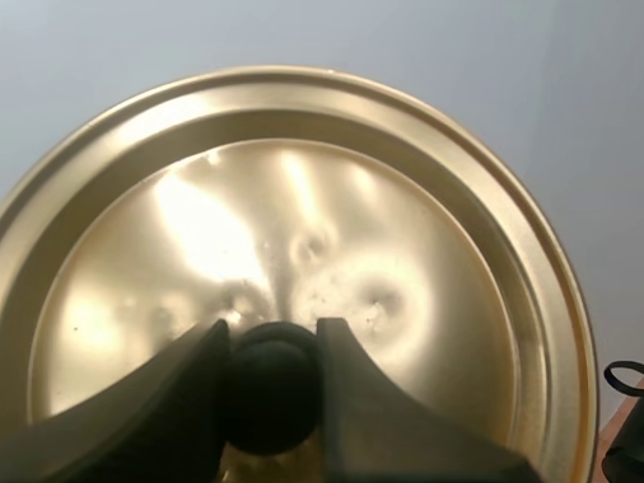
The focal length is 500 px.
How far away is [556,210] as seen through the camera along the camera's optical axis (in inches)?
21.42

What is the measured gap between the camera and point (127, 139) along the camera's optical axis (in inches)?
5.97

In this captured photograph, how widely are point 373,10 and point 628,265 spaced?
0.436 meters

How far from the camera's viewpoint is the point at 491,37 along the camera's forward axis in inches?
18.77

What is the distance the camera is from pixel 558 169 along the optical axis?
0.533 meters

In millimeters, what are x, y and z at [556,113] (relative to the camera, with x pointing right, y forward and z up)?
(252, 520, 137)

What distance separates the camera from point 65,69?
354 mm

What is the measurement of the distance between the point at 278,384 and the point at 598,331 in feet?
1.962

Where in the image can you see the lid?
(260, 214)

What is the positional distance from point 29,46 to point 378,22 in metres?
0.278

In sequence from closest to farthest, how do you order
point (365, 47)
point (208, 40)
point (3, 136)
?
1. point (3, 136)
2. point (208, 40)
3. point (365, 47)

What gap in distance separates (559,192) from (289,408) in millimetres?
509

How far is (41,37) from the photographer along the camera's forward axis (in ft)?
1.131

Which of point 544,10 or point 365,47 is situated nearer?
point 365,47

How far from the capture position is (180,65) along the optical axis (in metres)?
0.381

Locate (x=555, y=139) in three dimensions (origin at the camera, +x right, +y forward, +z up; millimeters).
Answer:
(253, 525, 111)

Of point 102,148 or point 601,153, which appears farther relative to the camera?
point 601,153

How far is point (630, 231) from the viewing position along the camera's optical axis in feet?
1.925
